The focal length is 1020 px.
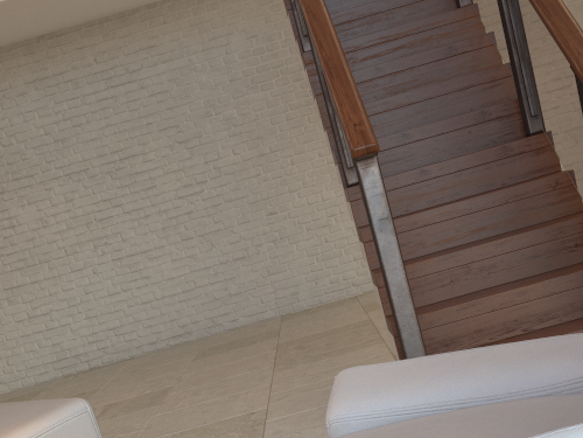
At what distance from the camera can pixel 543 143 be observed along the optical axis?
4.92m

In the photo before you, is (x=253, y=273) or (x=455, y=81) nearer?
(x=455, y=81)

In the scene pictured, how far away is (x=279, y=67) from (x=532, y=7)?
495 centimetres

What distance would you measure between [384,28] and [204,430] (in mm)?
2617

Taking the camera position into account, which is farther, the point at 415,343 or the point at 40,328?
the point at 40,328

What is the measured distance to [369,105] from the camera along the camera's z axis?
5426mm

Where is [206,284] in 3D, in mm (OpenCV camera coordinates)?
(-774, 595, 9442)

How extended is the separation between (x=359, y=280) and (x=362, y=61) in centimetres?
379

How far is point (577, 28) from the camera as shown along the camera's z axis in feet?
13.7

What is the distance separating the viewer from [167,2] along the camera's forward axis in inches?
371

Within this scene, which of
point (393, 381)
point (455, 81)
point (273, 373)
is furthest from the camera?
point (273, 373)

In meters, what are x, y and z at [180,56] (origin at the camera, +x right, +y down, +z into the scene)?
(-0.96, -1.36, 9.42)

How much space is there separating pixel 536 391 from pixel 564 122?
8.86 feet

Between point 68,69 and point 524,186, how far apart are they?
18.8 ft

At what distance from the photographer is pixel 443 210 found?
468 cm

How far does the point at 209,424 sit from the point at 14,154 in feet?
16.9

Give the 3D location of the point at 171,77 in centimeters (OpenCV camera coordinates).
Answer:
(-104, -119, 943)

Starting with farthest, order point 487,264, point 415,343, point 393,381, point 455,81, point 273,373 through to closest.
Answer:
1. point 273,373
2. point 455,81
3. point 487,264
4. point 415,343
5. point 393,381

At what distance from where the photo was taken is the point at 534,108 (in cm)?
495

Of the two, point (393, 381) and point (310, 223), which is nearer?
point (393, 381)

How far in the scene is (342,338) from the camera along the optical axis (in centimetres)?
680

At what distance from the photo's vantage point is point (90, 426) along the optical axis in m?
3.07

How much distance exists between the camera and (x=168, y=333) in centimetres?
945
